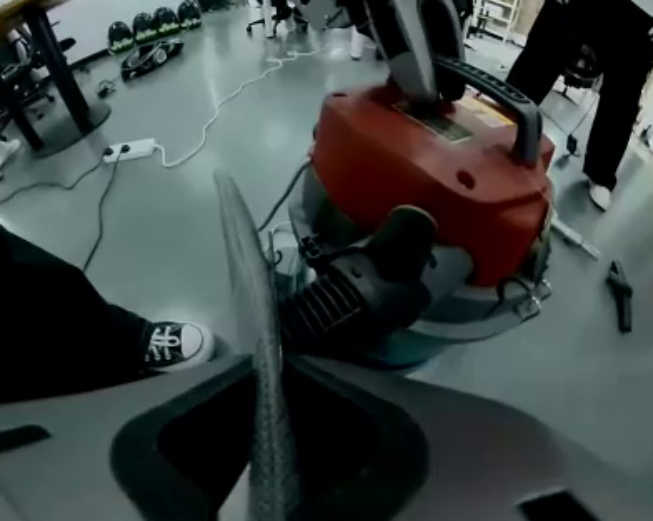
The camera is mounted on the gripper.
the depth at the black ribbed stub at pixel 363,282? Approx. 0.146 metres.
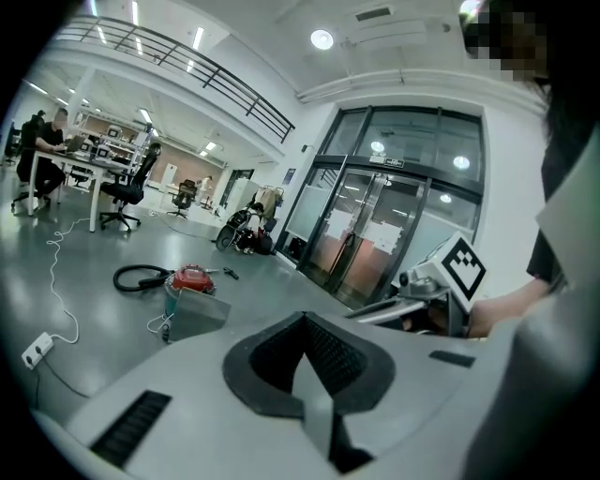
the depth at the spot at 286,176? Approx. 3.494 metres.
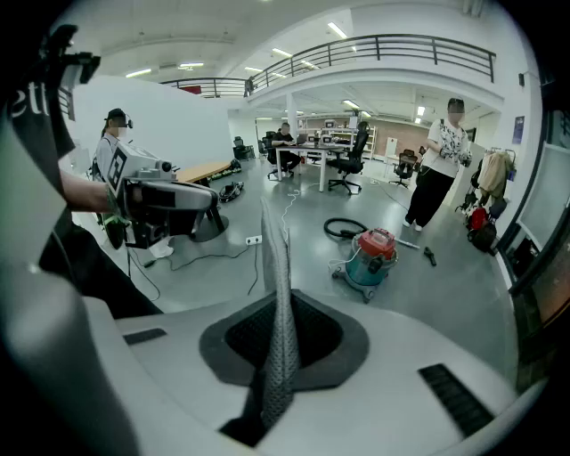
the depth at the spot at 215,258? Approx. 1.230 metres.
